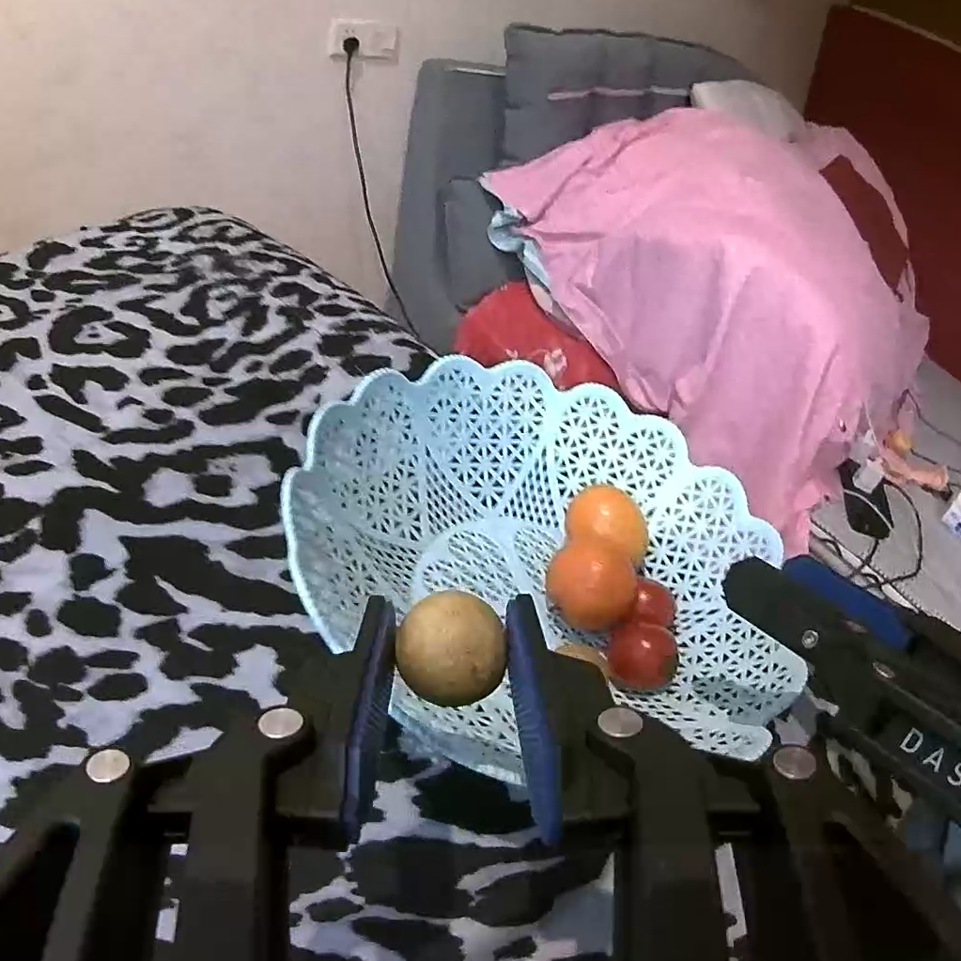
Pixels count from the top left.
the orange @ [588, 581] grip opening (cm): 3.5
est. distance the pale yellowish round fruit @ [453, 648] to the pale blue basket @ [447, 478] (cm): 17.2
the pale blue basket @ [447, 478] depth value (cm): 28.1
